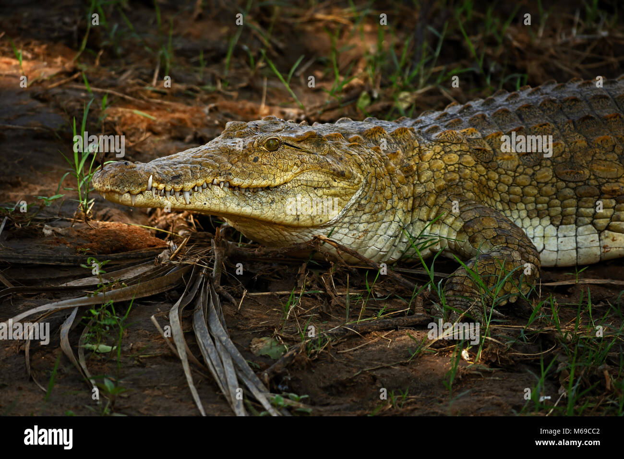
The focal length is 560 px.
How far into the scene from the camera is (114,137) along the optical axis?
5422 millimetres

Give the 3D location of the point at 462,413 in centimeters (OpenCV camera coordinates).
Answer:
(71, 87, 268)

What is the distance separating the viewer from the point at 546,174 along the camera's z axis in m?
4.38

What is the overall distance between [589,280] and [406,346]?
1.75 meters

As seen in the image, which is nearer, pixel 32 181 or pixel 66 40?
pixel 32 181

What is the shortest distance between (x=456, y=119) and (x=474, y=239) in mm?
1053

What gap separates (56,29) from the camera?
7.14 meters

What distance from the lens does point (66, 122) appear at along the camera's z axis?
5535 millimetres

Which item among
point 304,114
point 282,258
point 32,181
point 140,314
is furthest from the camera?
point 304,114

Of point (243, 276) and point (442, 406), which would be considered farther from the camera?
point (243, 276)

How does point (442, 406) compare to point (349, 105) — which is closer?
point (442, 406)

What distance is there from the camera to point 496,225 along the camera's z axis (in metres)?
4.08

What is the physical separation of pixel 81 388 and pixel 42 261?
52.5 inches

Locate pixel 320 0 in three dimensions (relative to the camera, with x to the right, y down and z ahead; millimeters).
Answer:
(134, -3635, 8953)

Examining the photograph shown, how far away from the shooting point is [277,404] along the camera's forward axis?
263cm

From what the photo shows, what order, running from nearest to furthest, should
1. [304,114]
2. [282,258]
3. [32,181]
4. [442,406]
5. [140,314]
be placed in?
[442,406] → [140,314] → [282,258] → [32,181] → [304,114]

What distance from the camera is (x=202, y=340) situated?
3055 mm

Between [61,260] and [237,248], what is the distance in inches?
46.6

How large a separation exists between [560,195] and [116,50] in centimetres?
554

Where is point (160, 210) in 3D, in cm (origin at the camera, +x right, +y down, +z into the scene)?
(-131, -16, 488)

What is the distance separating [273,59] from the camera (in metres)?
7.62

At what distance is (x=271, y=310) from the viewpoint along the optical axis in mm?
3549
